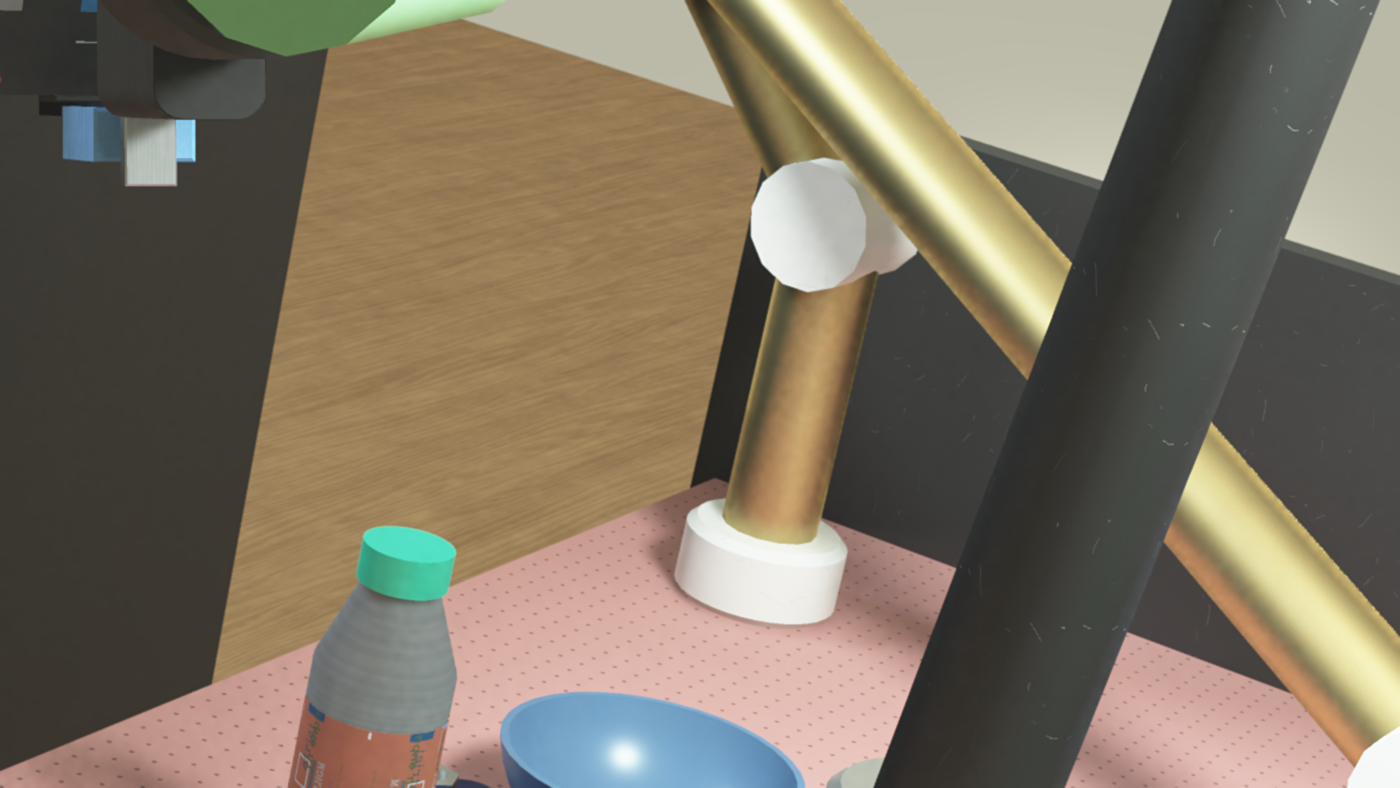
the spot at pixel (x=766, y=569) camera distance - 4.9 feet
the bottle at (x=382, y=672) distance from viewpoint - 3.6 feet
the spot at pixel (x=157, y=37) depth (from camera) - 2.6 feet
